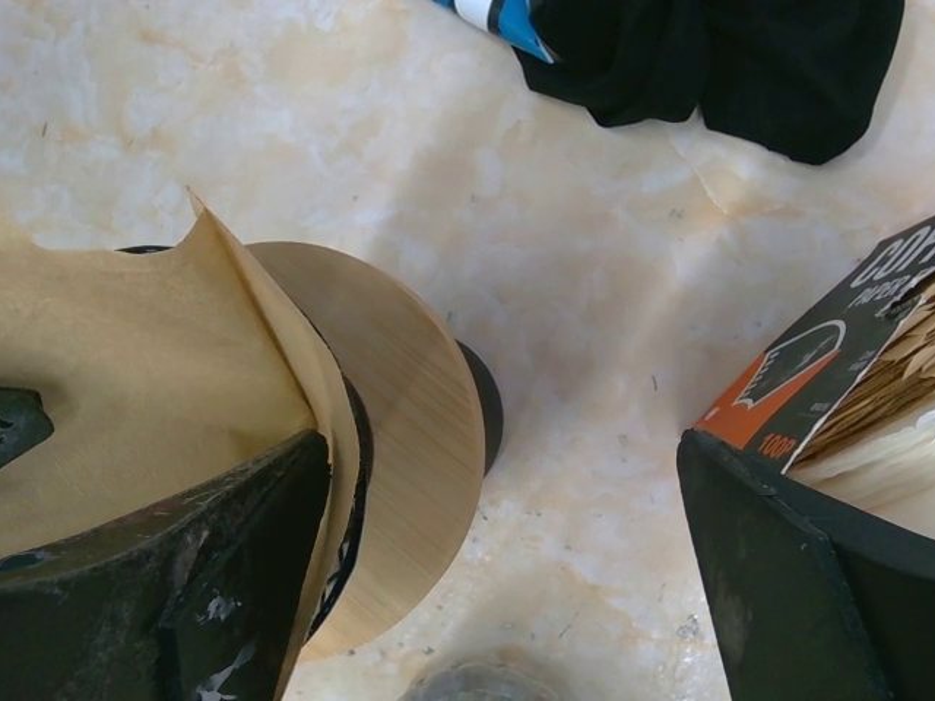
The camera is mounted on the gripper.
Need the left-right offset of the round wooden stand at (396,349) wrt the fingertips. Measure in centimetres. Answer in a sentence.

The lateral move that lines the hand up with the round wooden stand at (396,349) is 3.1 cm to the left.

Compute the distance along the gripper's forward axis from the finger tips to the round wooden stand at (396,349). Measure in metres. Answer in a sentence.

The fingertips would draw even with the round wooden stand at (396,349) after a forward move of 0.034 m.

